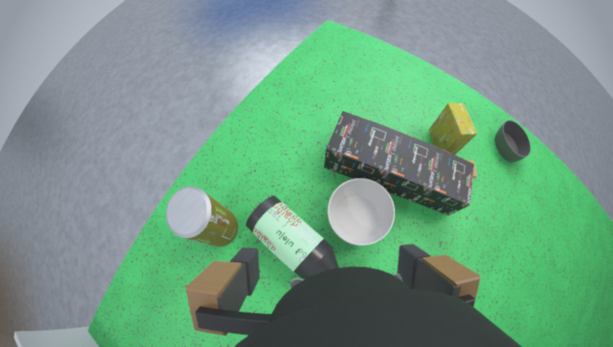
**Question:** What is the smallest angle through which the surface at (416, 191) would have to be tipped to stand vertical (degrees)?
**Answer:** Around 0°

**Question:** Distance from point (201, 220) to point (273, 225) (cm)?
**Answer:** Around 10 centimeters

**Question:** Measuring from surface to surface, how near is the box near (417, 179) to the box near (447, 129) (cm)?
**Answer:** Around 3 centimeters

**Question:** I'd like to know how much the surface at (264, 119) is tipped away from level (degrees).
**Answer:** Around 0°

